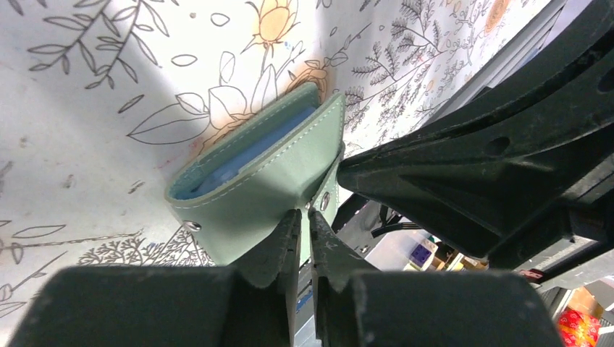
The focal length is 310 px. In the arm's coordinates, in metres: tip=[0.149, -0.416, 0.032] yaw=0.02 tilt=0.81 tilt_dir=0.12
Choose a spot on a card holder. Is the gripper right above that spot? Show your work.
Card holder: at (280, 177)
Going straight down, the gripper lands at: (275, 194)
Offset right in the picture ≈ -0.008 m
Offset up in the picture ≈ 0.030 m
Picture right, in the arm's axes = (cos(yaw), sin(yaw)) = (cos(0.02), sin(0.02)) = (1.000, 0.020)
Picture up, in the arm's axes = (-sin(yaw), cos(yaw)) = (-0.020, 1.000)
Move = offset right × picture right + offset up × picture up = -0.008 × (1.000, 0.020) + 0.030 × (-0.020, 1.000) = (-0.009, 0.030) m
Target = tip + move = (0.149, -0.416) + (-0.009, 0.030) = (0.140, -0.386) m
Distance to move = √((-0.009)² + 0.030²) = 0.031 m
Lined up (within 0.02 m)? 0.031 ≥ 0.02, so no
